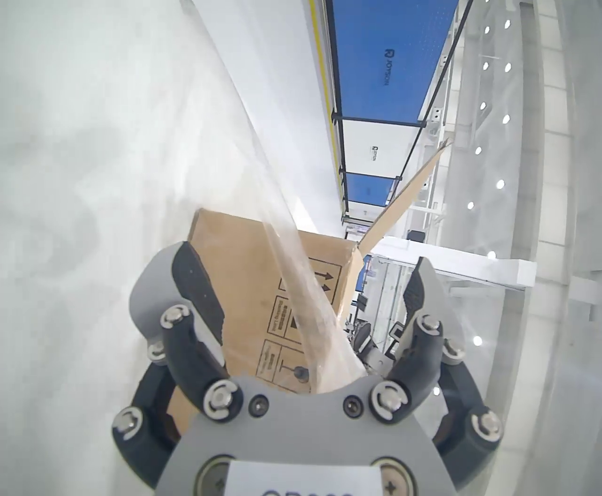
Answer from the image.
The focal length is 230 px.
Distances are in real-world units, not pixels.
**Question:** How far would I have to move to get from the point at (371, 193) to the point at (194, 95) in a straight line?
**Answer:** approximately 196.9 inches

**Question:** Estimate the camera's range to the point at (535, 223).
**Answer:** approximately 212.1 inches

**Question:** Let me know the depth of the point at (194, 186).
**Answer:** approximately 8.4 inches

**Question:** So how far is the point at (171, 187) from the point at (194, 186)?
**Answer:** approximately 1.1 inches

